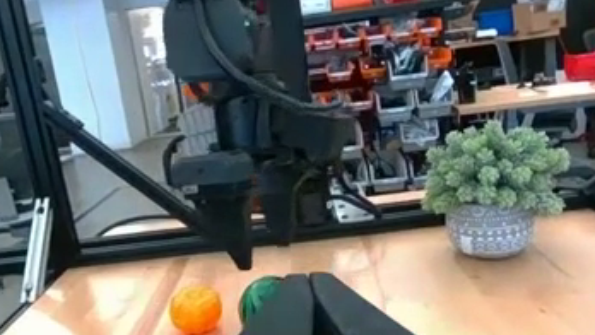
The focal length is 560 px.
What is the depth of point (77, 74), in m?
4.904
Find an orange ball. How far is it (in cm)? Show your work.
Position in the image: (194, 303)
Endpoints: (170, 310), (221, 310)
Size in the image = 221 - 170 = 51 px
Actual size ≈ 5.0 cm
Distance from the camera = focal length × actual size / size in the image = 560 × 5.0 / 51 = 54.9 cm
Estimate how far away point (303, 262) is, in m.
0.681
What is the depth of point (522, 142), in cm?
57.1
